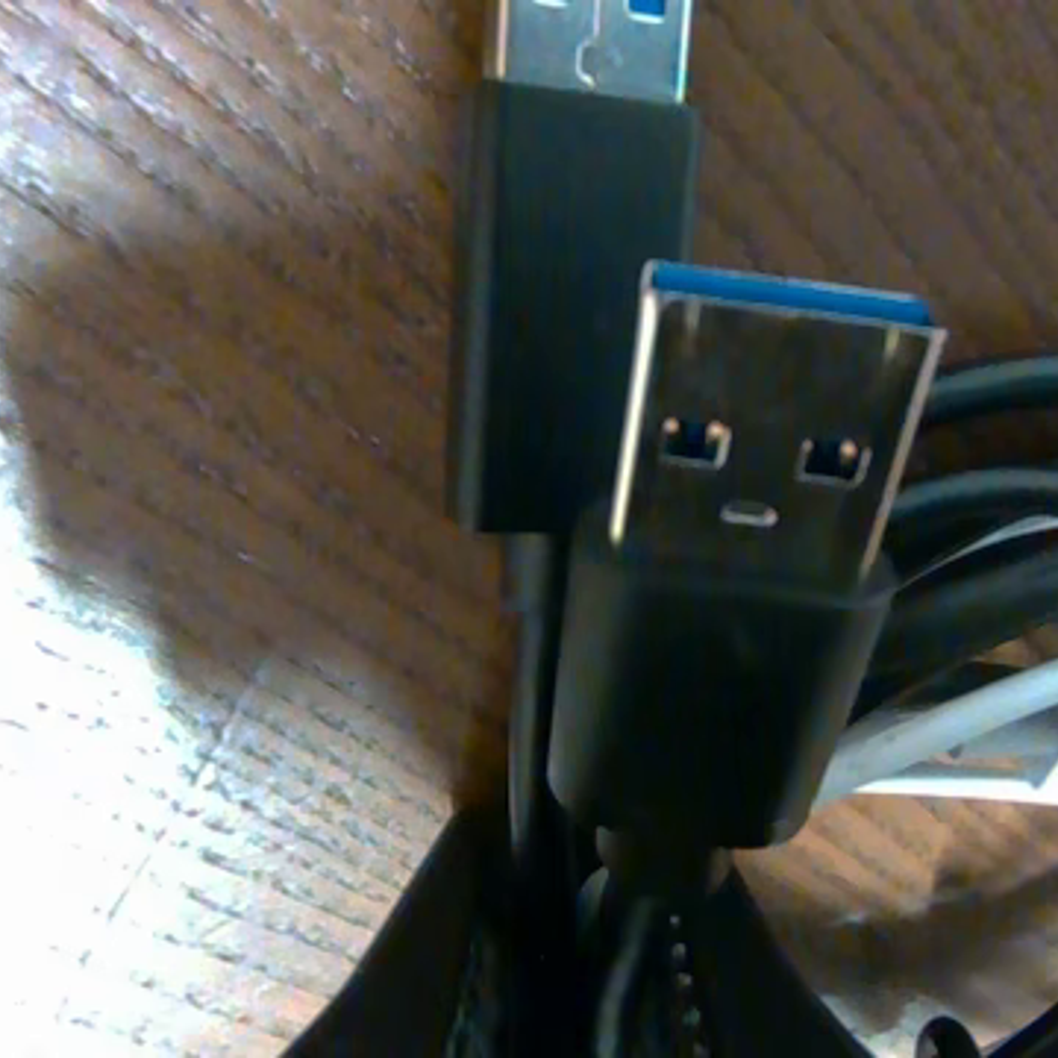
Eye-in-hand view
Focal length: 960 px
How wide is the silver USB plug at 783,377 where the fingers would close on it (cm)? Just the number. 1.6
How far into the scene is the silver USB plug at 783,377, counting from the camera (cm)? Just the number. 5.2
